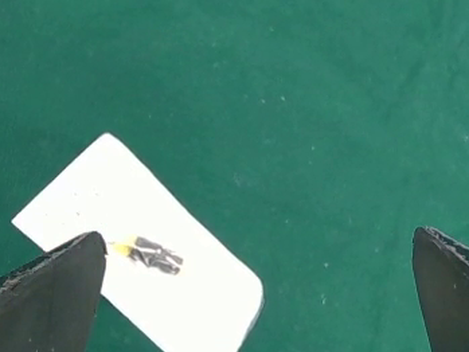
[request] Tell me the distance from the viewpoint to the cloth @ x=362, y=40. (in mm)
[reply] Somewhere near 317mm.
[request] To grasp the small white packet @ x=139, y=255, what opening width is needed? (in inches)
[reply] Probably around 2in.
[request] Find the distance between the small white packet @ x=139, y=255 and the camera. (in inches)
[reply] Estimated at 9in.
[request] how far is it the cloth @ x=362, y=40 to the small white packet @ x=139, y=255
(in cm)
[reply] It comes to 18cm.
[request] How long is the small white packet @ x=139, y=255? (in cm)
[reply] Looks like 12cm.
